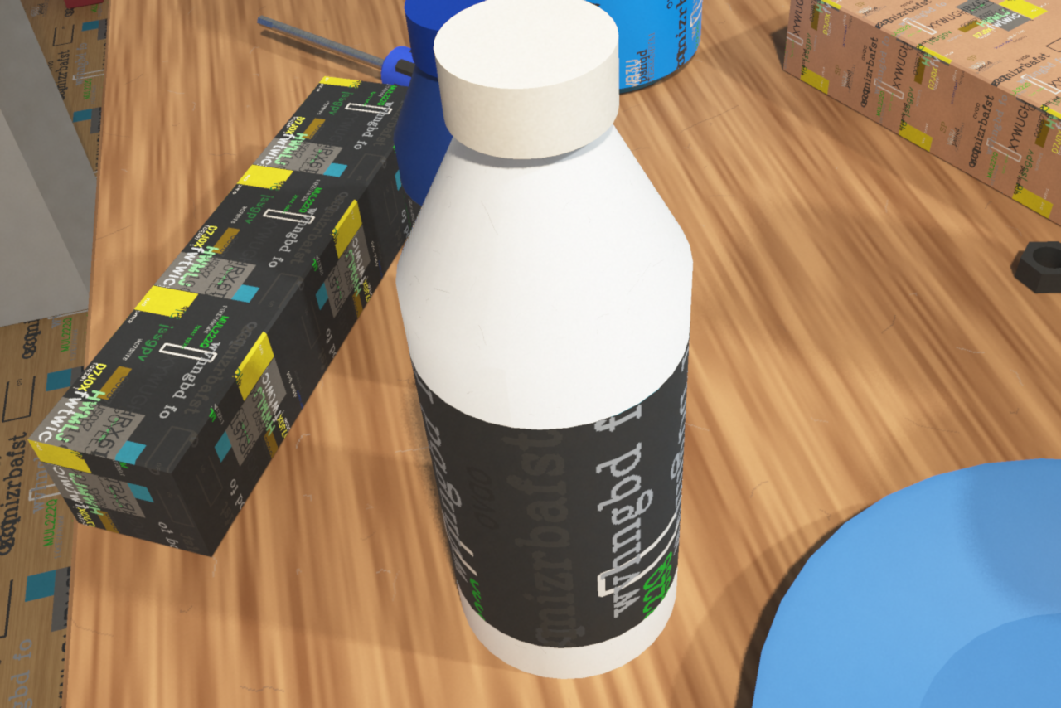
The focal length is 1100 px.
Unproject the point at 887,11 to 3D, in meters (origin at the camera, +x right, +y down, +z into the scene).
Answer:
(0.133, -0.128, 0.410)

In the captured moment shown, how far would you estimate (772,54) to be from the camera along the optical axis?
1.531 feet

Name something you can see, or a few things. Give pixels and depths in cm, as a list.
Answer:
- bottle (549, 343): 19.2 cm
- nut (1041, 267): 35.1 cm

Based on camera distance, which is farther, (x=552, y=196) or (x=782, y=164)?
(x=782, y=164)

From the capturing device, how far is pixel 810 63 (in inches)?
17.38

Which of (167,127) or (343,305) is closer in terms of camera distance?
(343,305)

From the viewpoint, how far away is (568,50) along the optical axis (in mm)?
175

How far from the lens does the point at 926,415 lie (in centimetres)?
32.3

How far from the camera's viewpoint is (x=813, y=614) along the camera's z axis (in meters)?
0.260

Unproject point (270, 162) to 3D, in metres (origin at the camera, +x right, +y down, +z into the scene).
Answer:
(-0.087, -0.064, 0.368)

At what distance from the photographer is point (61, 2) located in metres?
2.519

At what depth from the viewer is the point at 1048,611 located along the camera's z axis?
27.1 cm

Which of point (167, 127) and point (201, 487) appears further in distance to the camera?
point (167, 127)

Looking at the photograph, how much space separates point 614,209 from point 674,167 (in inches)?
9.22

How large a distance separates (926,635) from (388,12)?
14.73 inches

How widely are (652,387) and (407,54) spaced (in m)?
0.280

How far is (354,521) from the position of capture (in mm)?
310

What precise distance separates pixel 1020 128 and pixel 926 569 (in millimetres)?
177
